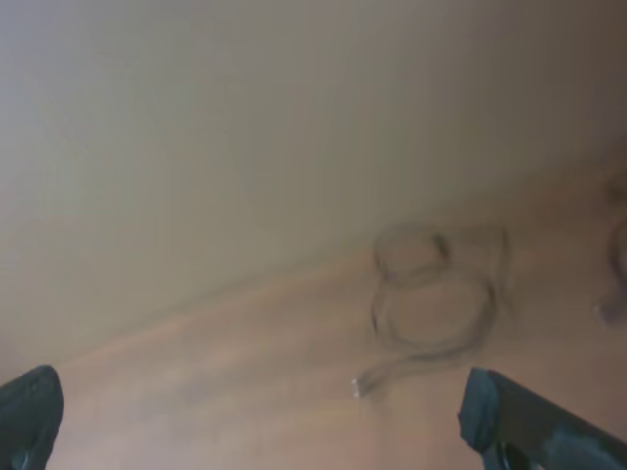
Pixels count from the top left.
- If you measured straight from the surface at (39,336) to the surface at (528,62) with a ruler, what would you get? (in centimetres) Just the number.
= 97.1
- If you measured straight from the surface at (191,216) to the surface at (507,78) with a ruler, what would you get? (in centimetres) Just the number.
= 51.1
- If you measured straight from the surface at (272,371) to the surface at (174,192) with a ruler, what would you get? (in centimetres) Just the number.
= 32.2
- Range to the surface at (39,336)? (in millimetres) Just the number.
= 801
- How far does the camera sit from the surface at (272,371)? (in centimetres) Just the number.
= 56.1
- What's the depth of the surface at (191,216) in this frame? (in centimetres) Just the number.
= 69.1
